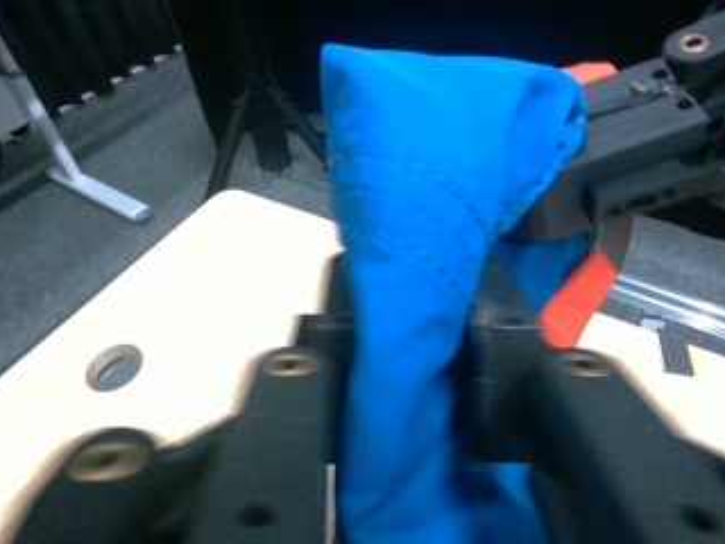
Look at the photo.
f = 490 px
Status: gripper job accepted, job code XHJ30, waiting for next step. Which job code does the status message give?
The job code is XHJ30.
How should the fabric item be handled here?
Grip it gently by the fold and move it slowly so the material doesn't snag or stretch.
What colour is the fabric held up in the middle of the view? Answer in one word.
Blue
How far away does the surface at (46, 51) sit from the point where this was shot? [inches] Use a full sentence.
The surface at (46, 51) has a depth from the camera of 76 inches.
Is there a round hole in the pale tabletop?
Yes, there is a round hole on the left side of the tabletop.
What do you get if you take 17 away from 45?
It's 28
